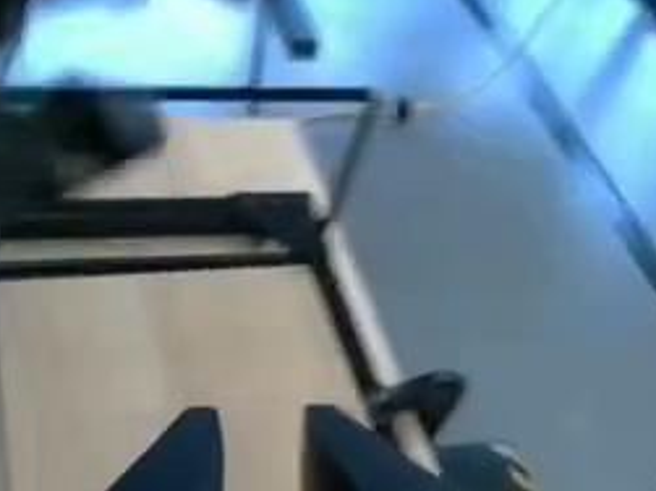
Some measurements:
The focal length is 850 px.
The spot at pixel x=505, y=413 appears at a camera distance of 1.73 m.
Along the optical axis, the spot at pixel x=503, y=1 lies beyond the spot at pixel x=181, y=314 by 2.45 m.
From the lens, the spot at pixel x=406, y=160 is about 2.21 m away.
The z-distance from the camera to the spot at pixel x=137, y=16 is 2.33 m.
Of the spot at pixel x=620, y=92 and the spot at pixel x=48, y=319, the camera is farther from the spot at pixel x=620, y=92.
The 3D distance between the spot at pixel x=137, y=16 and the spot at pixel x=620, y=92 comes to 1.44 m.
